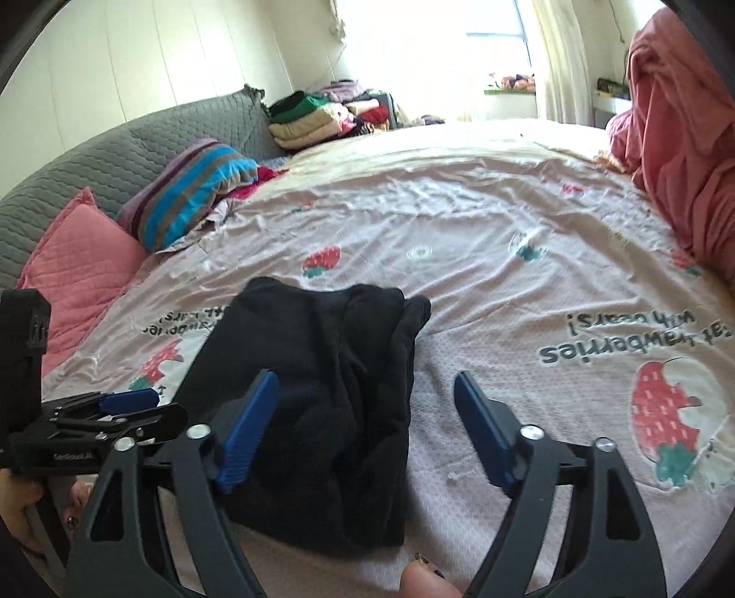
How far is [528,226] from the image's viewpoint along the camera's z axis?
34.5 cm

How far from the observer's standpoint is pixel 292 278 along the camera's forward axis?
39.9 centimetres

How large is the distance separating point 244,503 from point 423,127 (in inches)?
66.11

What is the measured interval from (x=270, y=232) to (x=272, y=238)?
35 millimetres

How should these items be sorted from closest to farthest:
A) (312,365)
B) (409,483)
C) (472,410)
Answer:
(472,410) → (409,483) → (312,365)

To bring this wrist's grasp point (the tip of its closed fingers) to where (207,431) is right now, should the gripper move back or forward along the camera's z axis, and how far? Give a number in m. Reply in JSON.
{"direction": "back", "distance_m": 0.060}

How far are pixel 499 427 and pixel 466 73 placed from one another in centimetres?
287.9

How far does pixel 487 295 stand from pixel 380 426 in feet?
0.62

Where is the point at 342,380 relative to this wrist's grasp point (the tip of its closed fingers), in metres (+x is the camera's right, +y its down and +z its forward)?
(-0.015, 0.012, 0.040)

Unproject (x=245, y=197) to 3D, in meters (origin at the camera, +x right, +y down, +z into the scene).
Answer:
(-0.444, -0.390, 0.933)

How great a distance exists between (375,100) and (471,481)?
8.363ft

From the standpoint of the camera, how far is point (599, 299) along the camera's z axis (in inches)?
8.57

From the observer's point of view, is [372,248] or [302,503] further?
[372,248]

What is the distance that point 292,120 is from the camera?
1582 millimetres

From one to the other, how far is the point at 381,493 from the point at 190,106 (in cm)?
184.9

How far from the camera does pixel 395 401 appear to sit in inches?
6.14

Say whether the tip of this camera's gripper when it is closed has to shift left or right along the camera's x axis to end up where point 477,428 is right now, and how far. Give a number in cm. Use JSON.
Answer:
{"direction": "right", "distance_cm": 3.7}

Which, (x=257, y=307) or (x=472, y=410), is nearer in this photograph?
(x=472, y=410)

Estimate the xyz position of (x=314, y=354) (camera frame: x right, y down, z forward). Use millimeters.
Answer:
(-38, 40, 210)

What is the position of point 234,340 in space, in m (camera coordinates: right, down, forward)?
(-0.118, 0.035, 0.234)

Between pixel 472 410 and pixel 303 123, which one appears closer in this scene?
pixel 472 410

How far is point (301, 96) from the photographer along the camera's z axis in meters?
1.48

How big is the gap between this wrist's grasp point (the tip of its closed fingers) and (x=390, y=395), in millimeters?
37

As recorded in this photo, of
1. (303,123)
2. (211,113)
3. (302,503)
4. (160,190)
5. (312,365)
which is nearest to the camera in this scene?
(302,503)

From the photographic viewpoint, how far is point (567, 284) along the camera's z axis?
247 mm

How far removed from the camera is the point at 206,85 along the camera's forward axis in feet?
4.08

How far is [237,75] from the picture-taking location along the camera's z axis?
1486 millimetres
